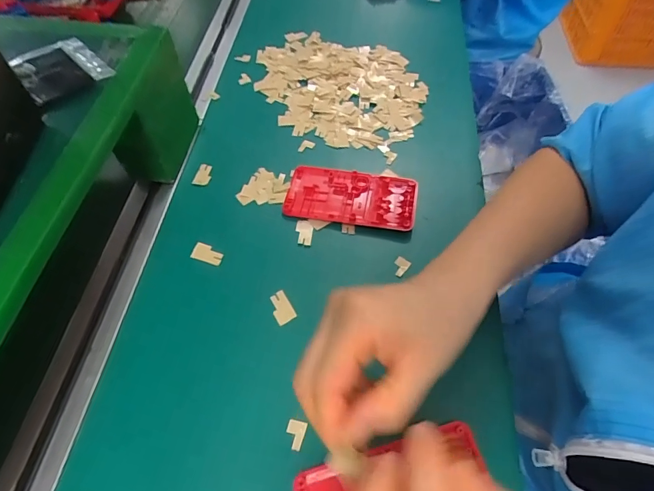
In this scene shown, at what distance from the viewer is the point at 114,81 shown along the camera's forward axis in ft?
1.10

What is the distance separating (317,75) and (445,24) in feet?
1.53

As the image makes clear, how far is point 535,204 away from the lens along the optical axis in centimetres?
31.1

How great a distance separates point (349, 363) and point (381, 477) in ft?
0.16

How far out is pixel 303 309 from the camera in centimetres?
44.4

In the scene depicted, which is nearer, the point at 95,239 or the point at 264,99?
the point at 95,239

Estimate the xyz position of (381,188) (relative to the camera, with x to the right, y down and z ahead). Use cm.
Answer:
(5.3, -5.5, 40.3)

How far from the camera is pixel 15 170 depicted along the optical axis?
28.1cm

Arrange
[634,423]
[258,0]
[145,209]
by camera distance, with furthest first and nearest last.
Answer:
[258,0], [145,209], [634,423]

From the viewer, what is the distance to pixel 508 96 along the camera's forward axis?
76.4 cm

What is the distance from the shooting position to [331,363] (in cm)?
19.8

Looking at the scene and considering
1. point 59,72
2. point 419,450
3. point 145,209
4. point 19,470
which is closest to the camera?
point 419,450

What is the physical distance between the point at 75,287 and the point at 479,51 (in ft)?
2.81

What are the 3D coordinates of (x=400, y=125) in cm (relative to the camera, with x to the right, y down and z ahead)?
(8.1, -13.3, 45.7)

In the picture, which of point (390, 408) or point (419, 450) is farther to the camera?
point (390, 408)

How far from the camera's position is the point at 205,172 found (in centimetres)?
42.7

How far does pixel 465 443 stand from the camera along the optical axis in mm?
274

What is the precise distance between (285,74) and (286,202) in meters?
0.20

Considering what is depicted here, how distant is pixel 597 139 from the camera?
0.975 ft

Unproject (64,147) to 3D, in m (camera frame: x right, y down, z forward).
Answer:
(-0.181, -0.068, 0.298)

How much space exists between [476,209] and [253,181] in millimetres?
864

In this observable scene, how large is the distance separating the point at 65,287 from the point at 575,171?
0.47m
